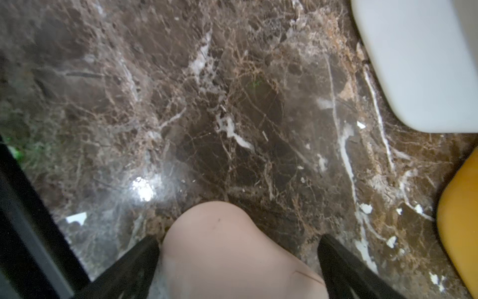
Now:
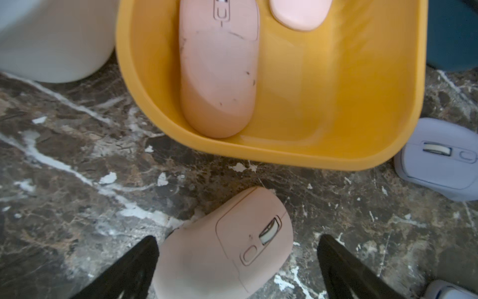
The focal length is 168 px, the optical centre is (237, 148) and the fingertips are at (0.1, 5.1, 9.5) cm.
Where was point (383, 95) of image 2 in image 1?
out of view
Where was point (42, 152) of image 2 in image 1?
[346, 148]
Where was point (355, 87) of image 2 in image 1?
out of view
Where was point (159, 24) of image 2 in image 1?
out of view
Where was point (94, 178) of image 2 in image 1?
[360, 199]
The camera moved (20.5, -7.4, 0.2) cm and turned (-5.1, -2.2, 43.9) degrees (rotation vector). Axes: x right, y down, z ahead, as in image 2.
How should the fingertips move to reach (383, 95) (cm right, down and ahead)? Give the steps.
Same point in image 1: out of view, so can't triangulate
Estimated depth ≈ 12.2 cm
Right of the camera ≈ 10.7 cm
Down from the camera ≈ -3.6 cm
Offset = (right, down, depth) - fingertips = (10.7, -3.6, 12.2) - (0.1, 5.1, 9.5) = (10.6, -8.7, 2.7) cm
Between the fingers? no
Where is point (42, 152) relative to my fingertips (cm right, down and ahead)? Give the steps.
Same point in image 1: (346, 148)
Lens distortion: small
With the camera's turn undone = (346, 148) rotated by (5.1, 2.2, -43.9) degrees = (320, 52)
Parallax in x = 320 - 42 = 278 px
Pixels from centre = 320 - 237 = 83 px
Depth = (focal length * move right - pixels from centre * move ahead) / parallax = (168 * 20.5 - 83 * 0.2) / 278 = (3444 - 16.6) / 278 = 3427.4 / 278 = 12.3 cm
Right of the camera = (x - centre x) * depth / focal length = (42 - 237) * 12.3 / 168 = -14.3 cm
Down from the camera = (y - centre y) * depth / focal length = (152 - 148) * 12.3 / 168 = 0.3 cm
Offset = (right, down, depth) - fingertips = (-14.3, 0.3, 12.3) - (0.1, 5.1, 9.5) = (-14.4, -4.8, 2.8) cm
Between the fingers? no
